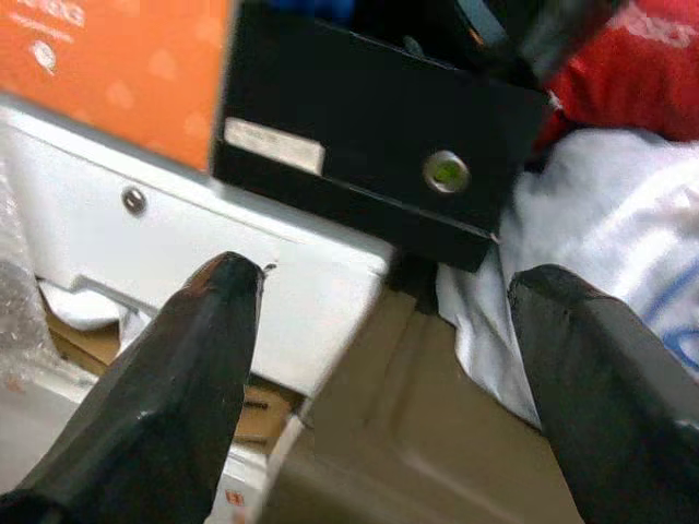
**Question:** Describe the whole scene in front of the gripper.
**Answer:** Two dark gripper fingers reach over a cluttered pile of boxes and packaging. Orange, black, white and brown box-like items are packed closely together, with clear plastic at the left edge. Crumpled white and red soft material lies on the right.

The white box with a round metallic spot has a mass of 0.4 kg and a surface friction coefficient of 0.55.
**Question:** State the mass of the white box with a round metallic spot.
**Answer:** The white box has a mass of 0.4 kg.

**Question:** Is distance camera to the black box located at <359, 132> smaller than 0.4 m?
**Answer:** Yes.

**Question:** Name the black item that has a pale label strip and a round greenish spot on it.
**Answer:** A black box

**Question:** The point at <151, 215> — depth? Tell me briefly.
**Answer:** I'd say 0.365 m.

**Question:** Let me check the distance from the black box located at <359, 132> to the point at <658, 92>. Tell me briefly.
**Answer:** Around 0.239 m, point to point.

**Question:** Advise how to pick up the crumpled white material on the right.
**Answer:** Pinch a loose fold between the fingers and lift slowly so it does not snag on the things around it.

